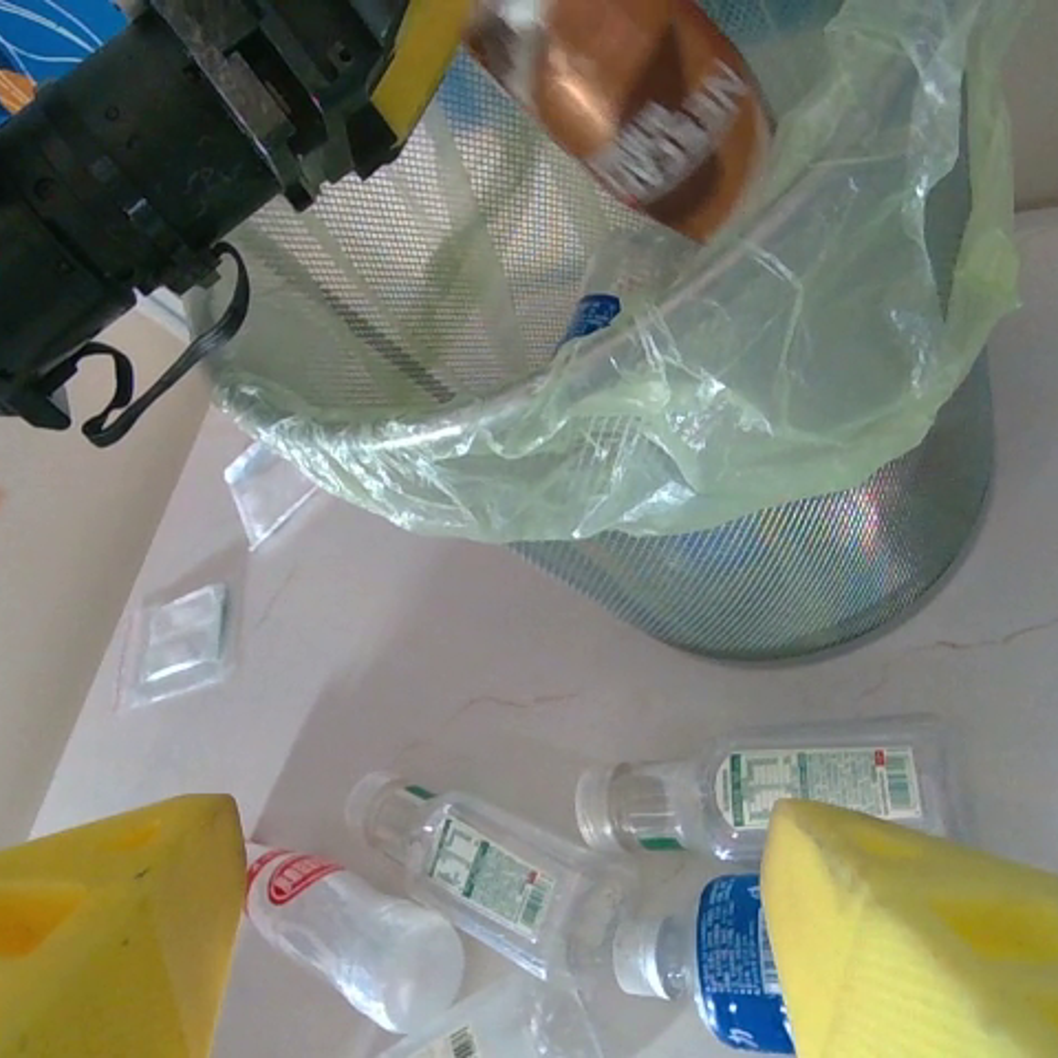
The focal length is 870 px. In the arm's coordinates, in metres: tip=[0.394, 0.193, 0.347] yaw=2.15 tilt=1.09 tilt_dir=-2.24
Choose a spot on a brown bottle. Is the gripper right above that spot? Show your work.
Brown bottle: at (635, 82)
Going straight down, the gripper lands at: (947, 983)
Offset right in the image: about 0.006 m, ignoring height (the point only appears left of the landing spot because of the viewpoint)
Offset up in the image: about 0.222 m
Image right, in the arm's axes = (cos(yaw), sin(yaw)) = (cos(2.15), sin(2.15)) = (-0.547, 0.837)
Image up, in the arm's axes = (-sin(yaw), cos(yaw)) = (-0.837, -0.547)
Move = offset right * image right + offset up * image up = 0.006 * (-0.547, 0.837) + 0.222 * (-0.837, -0.547) = (-0.189, -0.116) m
Target = tip + move = (0.394, 0.193) + (-0.189, -0.116) = (0.205, 0.077) m
Distance to move = sqrt((-0.189)^2 + (-0.116)^2) = 0.222 m
Lined up (within 0.02 m)? 0.222 >= 0.02, so no
